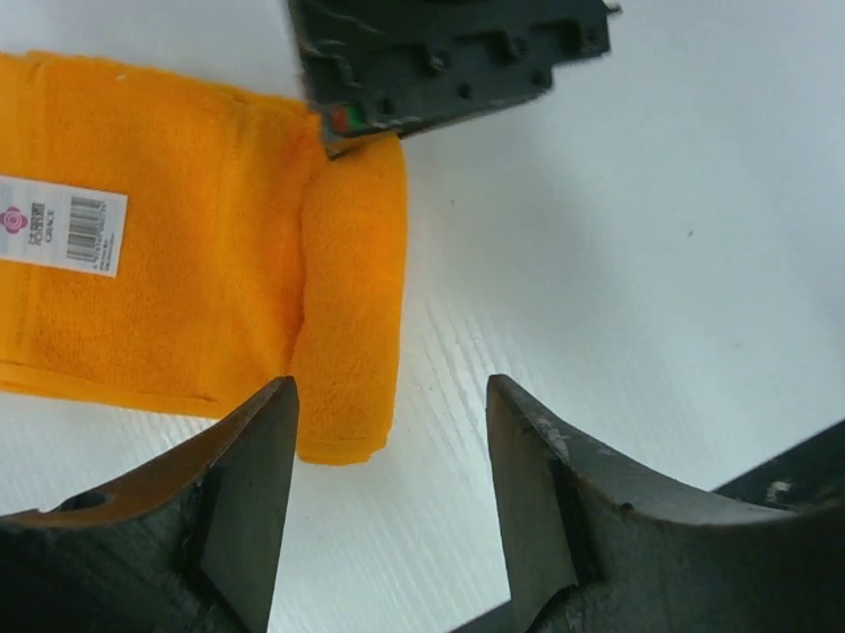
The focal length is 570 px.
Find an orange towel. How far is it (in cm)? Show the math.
Pixel: (160, 265)
Edges: (131, 408), (203, 80)
Span in the image = √((203 − 131)² + (408 − 80)²) = 336 px
Real span ≈ 12.8 cm
Distance from the camera = focal length × real span / span in the image = 570 × 12.8 / 336 = 21.7 cm
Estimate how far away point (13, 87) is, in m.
0.205
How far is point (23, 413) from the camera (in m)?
0.218
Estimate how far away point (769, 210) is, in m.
0.257
